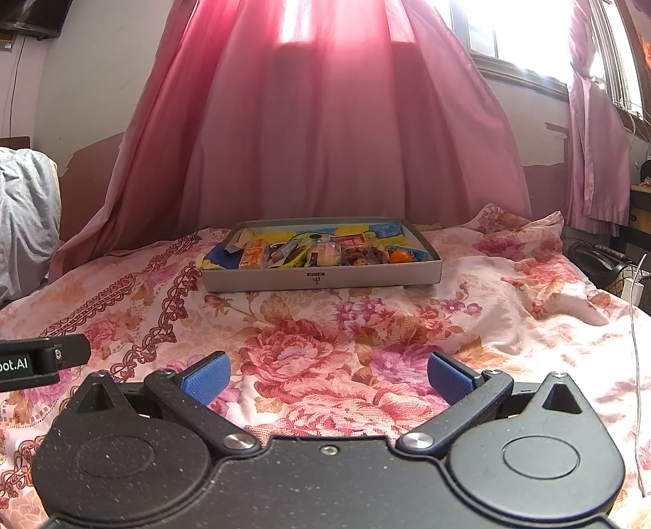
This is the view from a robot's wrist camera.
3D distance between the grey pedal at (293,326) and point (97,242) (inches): grey pedal not visible
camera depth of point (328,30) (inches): 22.9
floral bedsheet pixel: (326,326)
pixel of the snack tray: (322,278)
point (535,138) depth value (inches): 26.2
